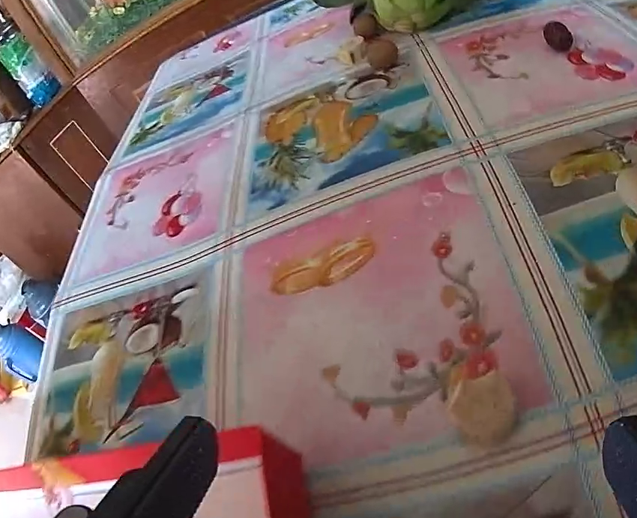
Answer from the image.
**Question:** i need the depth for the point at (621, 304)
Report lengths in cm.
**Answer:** 13.7 cm.

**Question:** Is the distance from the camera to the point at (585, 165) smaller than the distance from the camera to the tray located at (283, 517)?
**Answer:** No.

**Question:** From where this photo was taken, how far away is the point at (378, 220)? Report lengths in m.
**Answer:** 0.212 m.

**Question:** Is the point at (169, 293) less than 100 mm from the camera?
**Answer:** No.

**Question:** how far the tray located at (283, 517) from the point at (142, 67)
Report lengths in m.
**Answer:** 1.248 m.

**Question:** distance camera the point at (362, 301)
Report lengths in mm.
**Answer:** 188 mm.

